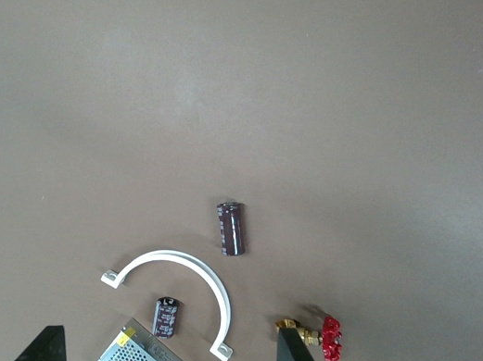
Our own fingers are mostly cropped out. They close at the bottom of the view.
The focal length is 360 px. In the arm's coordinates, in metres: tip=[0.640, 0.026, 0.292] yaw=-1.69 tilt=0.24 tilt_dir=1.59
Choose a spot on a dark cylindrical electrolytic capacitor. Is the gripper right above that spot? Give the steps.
Dark cylindrical electrolytic capacitor: pixel (229, 211)
Going straight down, the gripper lands at: (240, 234)
Error right in the image: about -0.012 m
Error up in the image: about 0.029 m
Image right, in the arm's axes = (cos(yaw), sin(yaw)) = (cos(-1.69), sin(-1.69)) = (-0.119, -0.993)
Image up, in the arm's axes = (-sin(yaw), cos(yaw)) = (0.993, -0.119)
Move = error right * image right + error up * image up = -0.012 * (-0.119, -0.993) + 0.029 * (0.993, -0.119) = (0.030, 0.008) m
New position = tip + move = (0.640, 0.026) + (0.030, 0.008) = (0.670, 0.034) m
Distance to move = sqrt(0.030^2 + 0.008^2) = 0.031 m
Lined up (within 0.02 m)? 0.031 >= 0.02, so no
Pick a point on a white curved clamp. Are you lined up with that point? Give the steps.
White curved clamp: pixel (221, 350)
Going straight down, the gripper lands at: (240, 234)
Error right in the image: about -0.027 m
Error up in the image: about -0.154 m
Image right, in the arm's axes = (cos(yaw), sin(yaw)) = (cos(-1.69), sin(-1.69)) = (-0.119, -0.993)
Image up, in the arm's axes = (-sin(yaw), cos(yaw)) = (0.993, -0.119)
Move = error right * image right + error up * image up = -0.027 * (-0.119, -0.993) + (-0.154) * (0.993, -0.119) = (-0.150, 0.045) m
New position = tip + move = (0.640, 0.026) + (-0.150, 0.045) = (0.490, 0.071) m
Distance to move = sqrt((-0.150)^2 + 0.045^2) = 0.157 m
Lined up (within 0.02 m)? 0.157 >= 0.02, so no
